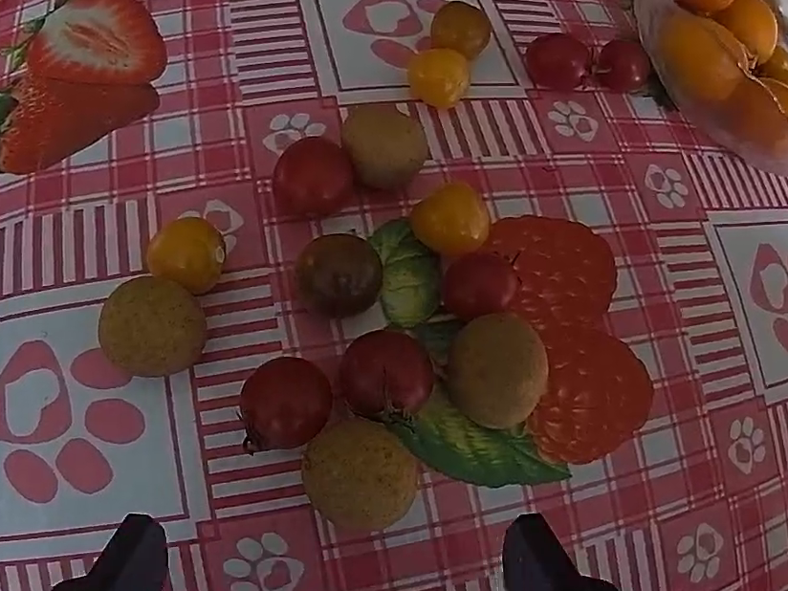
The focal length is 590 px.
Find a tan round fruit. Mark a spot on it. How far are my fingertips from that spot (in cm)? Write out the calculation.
Where the fingertips would meet: pixel (334, 521), depth ≈ 13.1 cm
Tan round fruit: pixel (151, 330), depth ≈ 14.4 cm
Ahead = object depth - fingertip depth = 14.4 - 13.1 = 1.3 cm
Right of the fingertips ≈ -4.6 cm
Down from the fingertips ≈ -4.4 cm
Straight-line distance = √(ahead² + right² + down²) = √(1.3² + (-4.6)² + (-4.4)²) = 6.5 cm
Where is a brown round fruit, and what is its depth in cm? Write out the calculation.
Pixel: (338, 273)
Opposite edges: (295, 275), (382, 275)
Size in pixels = 382 - 295 = 87 px
Physical size ≈ 2.3 cm
Depth = focal length · physical size / size in pixels = 590 · 2.3 / 87 = 15.6 cm
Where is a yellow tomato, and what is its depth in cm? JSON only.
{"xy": [184, 251], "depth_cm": 15.2}
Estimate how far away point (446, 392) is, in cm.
16.2
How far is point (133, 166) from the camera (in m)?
0.167
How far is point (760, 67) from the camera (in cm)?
18.9
